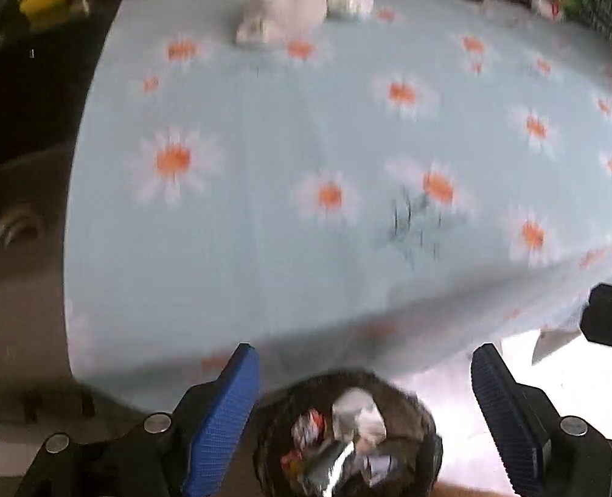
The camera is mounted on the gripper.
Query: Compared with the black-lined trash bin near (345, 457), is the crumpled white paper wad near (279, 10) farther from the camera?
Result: no
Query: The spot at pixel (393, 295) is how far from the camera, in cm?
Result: approximately 19.7 cm
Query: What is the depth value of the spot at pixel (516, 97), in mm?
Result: approximately 304 mm
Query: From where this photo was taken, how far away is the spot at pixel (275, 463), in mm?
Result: approximately 442 mm
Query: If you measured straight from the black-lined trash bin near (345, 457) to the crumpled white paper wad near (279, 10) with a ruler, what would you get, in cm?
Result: approximately 52.4 cm
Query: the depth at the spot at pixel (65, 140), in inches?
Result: approximately 17.7 in
